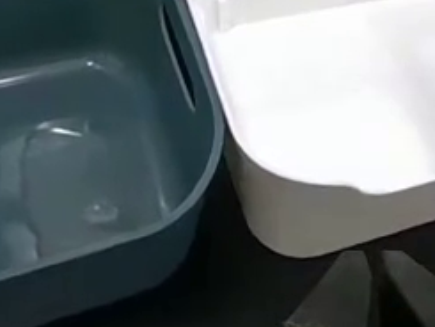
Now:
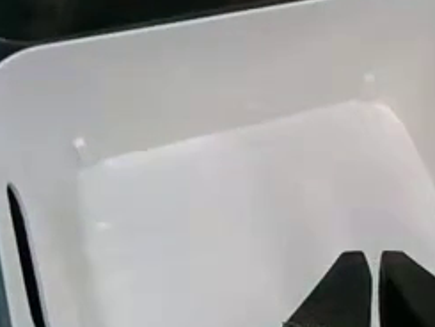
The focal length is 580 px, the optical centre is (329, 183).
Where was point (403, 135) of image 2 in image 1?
out of view
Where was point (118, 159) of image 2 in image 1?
[250, 25]
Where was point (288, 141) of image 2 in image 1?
[408, 16]
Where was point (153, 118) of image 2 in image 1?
out of view
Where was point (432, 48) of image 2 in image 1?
out of view
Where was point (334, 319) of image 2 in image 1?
on the gripper
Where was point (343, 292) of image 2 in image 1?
on the gripper
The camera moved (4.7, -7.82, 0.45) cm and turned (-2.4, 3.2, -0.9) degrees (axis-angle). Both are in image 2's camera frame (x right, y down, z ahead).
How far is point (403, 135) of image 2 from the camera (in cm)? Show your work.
In image 1: out of view, so can't triangulate
Depth ≈ 31.2 cm
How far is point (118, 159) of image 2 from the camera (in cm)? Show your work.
In image 1: (250, 25)
Lens distortion: small
Without the rotation = (250, 25) rotated by (2.4, -3.2, 0.9) degrees = (218, -5)
Parallax in y = -5 − 159 = -164 px
Pixels from centre = -5 − 183 = -188 px
Depth = (focal length × move down − pixels from centre × move ahead) ÷ parallax = (580 × (-7.82) − (-188) × 0.45) ÷ (-164) = (-4535.6 − (-84.6)) ÷ (-164) = -4451 ÷ (-164) = 27.1 cm
